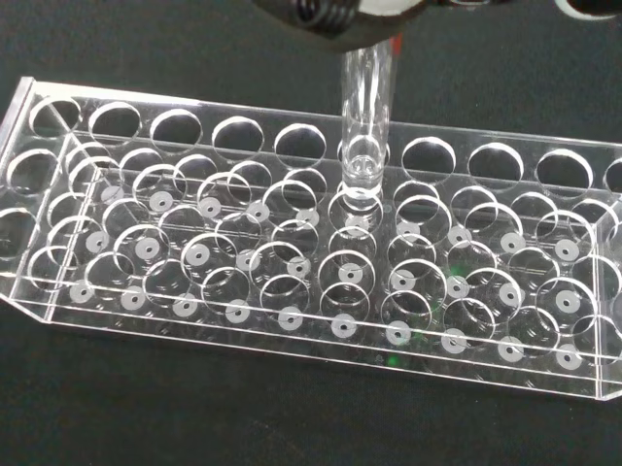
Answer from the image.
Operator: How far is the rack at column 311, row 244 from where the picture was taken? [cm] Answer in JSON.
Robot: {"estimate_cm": 27.7}
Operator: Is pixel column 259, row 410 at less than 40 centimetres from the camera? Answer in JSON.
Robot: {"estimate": true}
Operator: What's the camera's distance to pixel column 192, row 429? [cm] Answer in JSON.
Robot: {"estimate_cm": 25.1}
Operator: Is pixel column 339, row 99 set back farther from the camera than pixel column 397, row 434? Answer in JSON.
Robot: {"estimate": true}
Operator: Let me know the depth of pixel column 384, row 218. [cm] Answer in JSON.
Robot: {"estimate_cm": 27.5}
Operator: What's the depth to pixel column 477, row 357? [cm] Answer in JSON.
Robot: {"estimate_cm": 25.8}
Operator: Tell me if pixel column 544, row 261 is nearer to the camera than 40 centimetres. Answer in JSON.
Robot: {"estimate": true}
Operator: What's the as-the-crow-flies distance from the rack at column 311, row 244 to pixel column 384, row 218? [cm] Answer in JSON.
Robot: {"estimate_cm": 3.6}
